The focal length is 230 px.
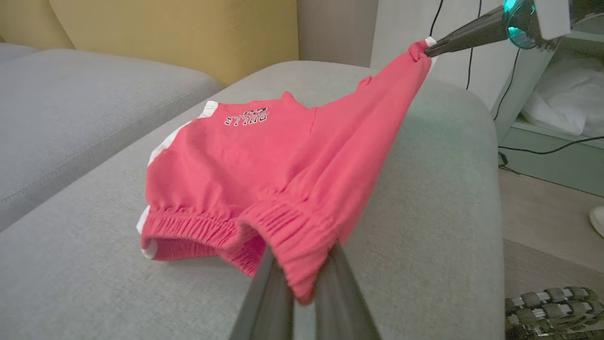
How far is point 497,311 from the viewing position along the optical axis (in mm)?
181

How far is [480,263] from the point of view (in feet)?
0.68

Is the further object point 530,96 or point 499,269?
point 530,96

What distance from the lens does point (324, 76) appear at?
18.40 inches

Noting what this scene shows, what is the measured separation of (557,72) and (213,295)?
1.00 meters

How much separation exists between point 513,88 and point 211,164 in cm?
91.2

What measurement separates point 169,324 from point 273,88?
1.290 ft

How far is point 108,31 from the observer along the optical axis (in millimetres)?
826

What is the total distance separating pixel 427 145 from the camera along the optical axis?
307 mm

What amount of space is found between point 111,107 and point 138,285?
1.520 feet

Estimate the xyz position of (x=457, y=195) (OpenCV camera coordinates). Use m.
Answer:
(0.174, 0.017, 0.256)

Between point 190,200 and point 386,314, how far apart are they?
0.17 meters

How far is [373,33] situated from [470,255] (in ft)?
3.13

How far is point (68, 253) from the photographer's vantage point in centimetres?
20.0

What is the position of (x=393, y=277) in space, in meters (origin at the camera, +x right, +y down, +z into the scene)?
(0.074, 0.079, 0.187)

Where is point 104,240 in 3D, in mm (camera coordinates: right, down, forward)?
(-182, 55, 207)

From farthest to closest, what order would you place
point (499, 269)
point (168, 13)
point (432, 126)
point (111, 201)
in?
point (168, 13) → point (432, 126) → point (111, 201) → point (499, 269)

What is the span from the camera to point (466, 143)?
1.061ft

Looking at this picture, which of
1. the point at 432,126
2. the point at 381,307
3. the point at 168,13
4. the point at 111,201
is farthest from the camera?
the point at 168,13

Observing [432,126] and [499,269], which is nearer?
[499,269]

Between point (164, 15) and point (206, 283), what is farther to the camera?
point (164, 15)

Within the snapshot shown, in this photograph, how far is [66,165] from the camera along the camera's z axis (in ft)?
1.26

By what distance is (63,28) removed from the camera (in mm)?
994
